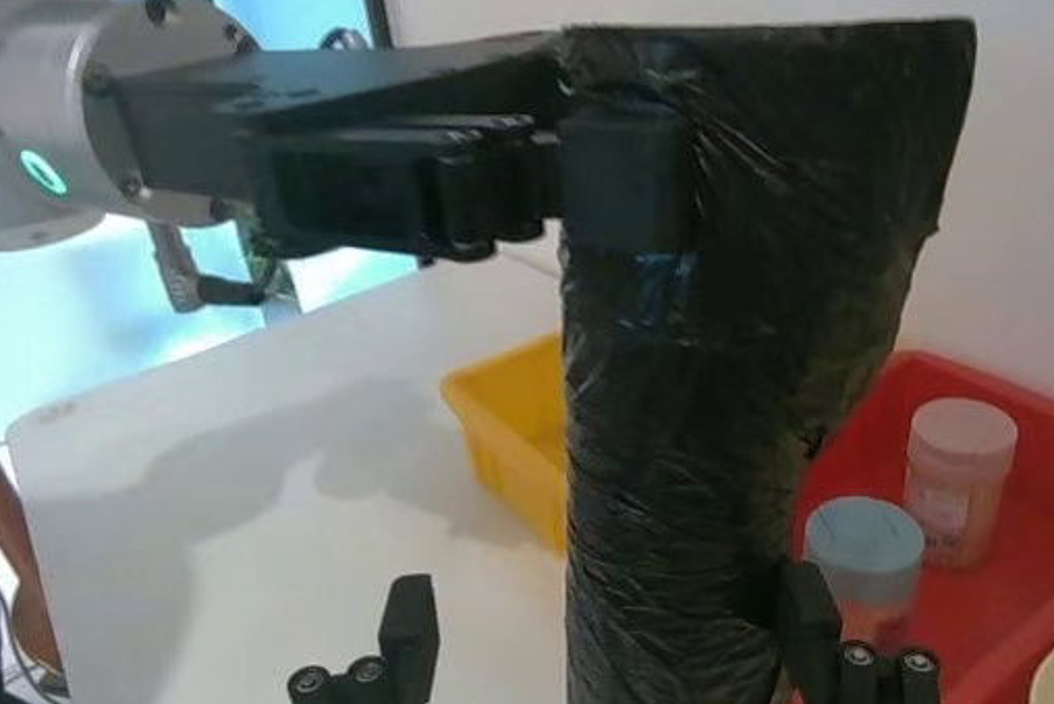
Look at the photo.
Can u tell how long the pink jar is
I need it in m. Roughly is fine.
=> 0.09m.
